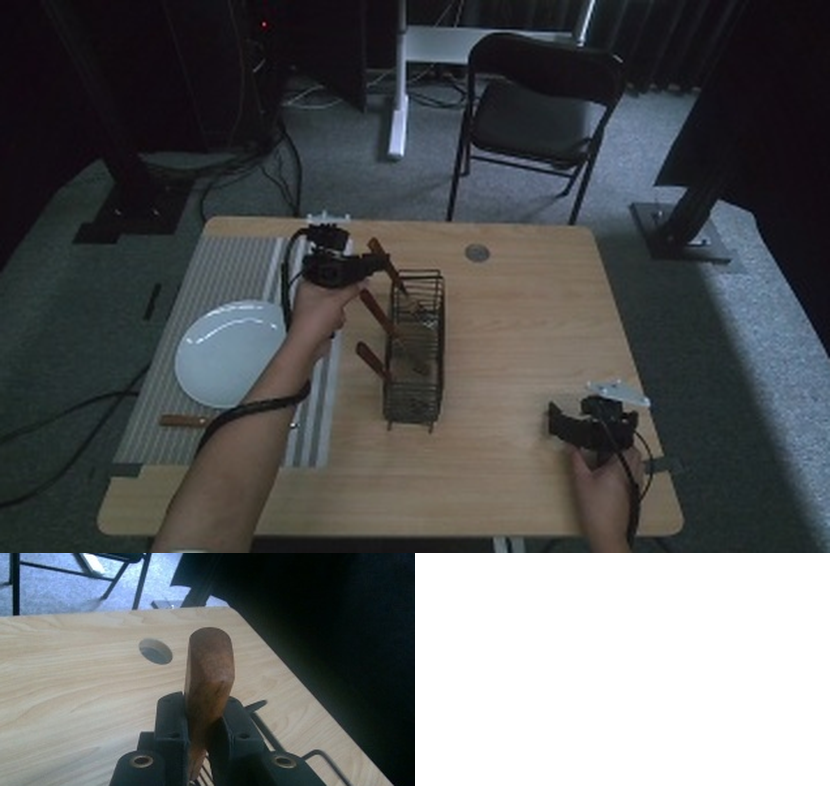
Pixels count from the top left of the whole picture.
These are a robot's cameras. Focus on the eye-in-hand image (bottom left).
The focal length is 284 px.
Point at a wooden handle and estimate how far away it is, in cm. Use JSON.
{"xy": [207, 682], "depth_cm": 7.8}
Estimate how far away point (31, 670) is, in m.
0.293
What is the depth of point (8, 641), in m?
0.302
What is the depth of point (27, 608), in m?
1.169
